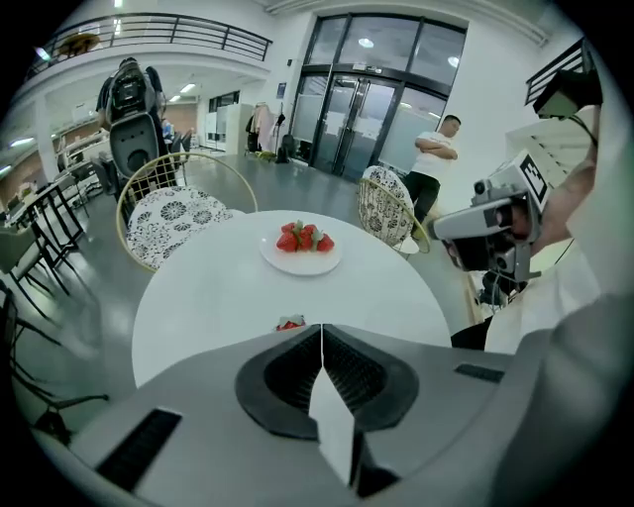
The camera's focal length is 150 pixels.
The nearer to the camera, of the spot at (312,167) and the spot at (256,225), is the spot at (256,225).
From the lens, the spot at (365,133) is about 2.68 metres away.
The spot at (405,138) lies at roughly 2.35 metres from the camera.
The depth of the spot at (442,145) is 1.08 metres.
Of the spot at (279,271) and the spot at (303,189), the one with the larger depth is the spot at (303,189).
